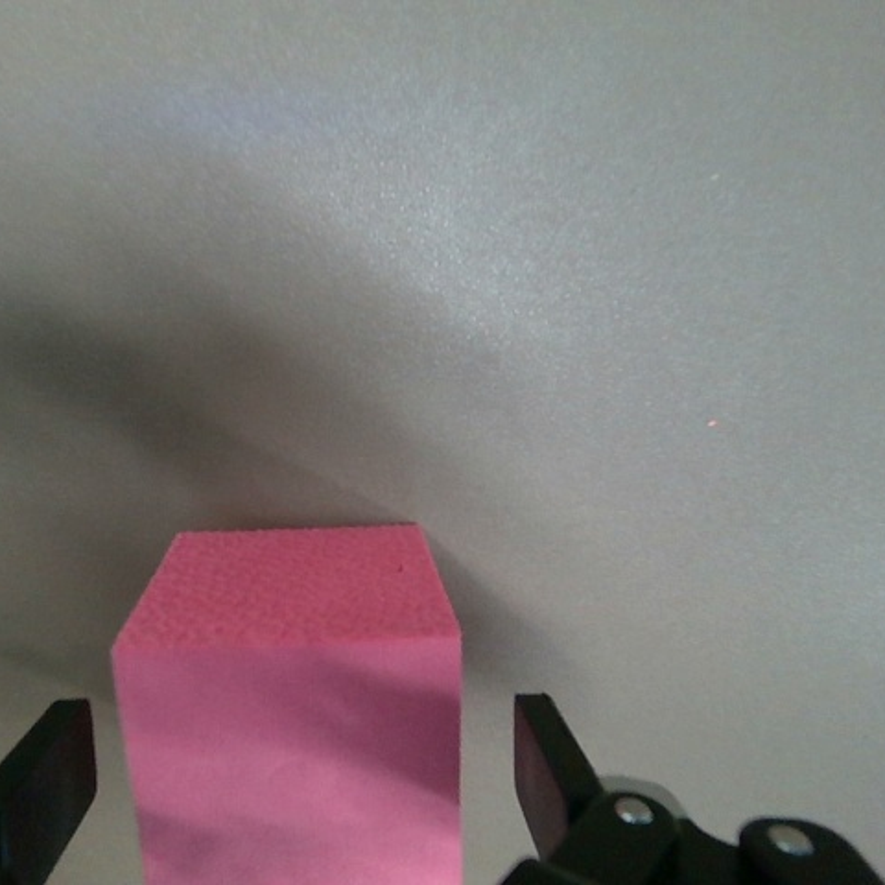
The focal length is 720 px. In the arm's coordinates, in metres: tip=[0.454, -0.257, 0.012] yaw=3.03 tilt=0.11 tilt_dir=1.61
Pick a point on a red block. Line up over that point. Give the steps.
Red block: pixel (292, 710)
Where the gripper would land: (305, 705)
Error right in the image ≈ -0.001 m
Error up in the image ≈ 0.024 m
Image right, in the arm's axes = (cos(yaw), sin(yaw)) = (cos(3.03), sin(3.03)) = (-0.994, 0.111)
Image up, in the arm's axes = (-sin(yaw), cos(yaw)) = (-0.111, -0.994)
Move = error right × image right + error up × image up = -0.001 × (-0.994, 0.111) + 0.024 × (-0.111, -0.994) = (-0.002, -0.024) m
Goal = tip + move = (0.454, -0.257) + (-0.002, -0.024) = (0.452, -0.281) m
Distance to move = √((-0.002)² + (-0.024)²) = 0.024 m
Lined up to begin with (within 0.02 m)? 0.024 ≥ 0.02, so no
